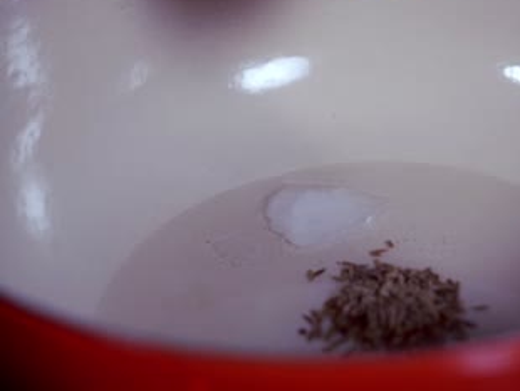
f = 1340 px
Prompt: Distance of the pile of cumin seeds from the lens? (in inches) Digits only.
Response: 15.9

